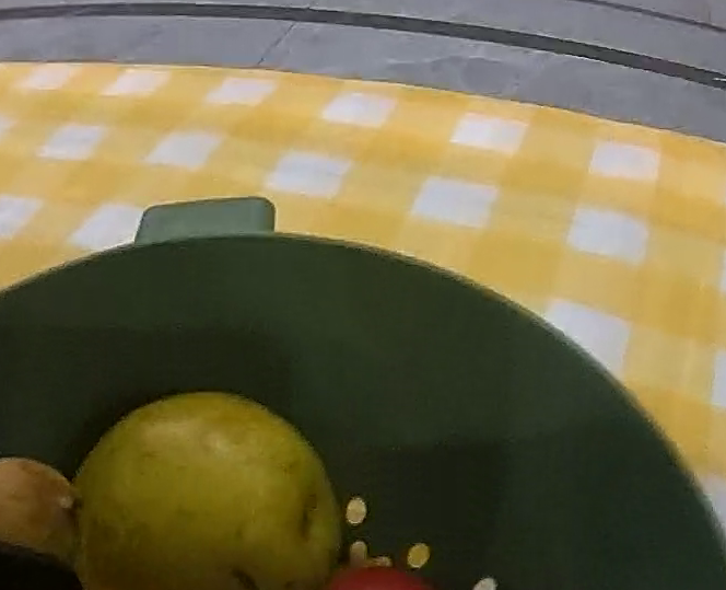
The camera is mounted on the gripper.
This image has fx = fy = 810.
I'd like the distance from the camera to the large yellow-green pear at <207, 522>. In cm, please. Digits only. 16
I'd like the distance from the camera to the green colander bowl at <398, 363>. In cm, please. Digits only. 17
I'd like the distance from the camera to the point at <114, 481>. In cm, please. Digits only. 16
